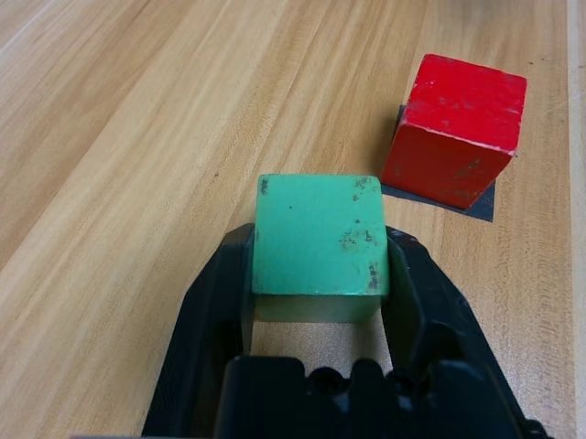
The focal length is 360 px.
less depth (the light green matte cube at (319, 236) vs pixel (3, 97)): The light green matte cube at (319, 236)
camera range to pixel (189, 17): 22.0 centimeters
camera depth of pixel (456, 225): 15.1 centimeters
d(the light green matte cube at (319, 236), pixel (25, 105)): 18.5 centimeters
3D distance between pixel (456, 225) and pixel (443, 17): 14.1 centimeters
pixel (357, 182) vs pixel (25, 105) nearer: Pixel (357, 182)
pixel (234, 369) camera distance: 6.1 centimeters
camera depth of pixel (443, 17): 21.4 centimeters
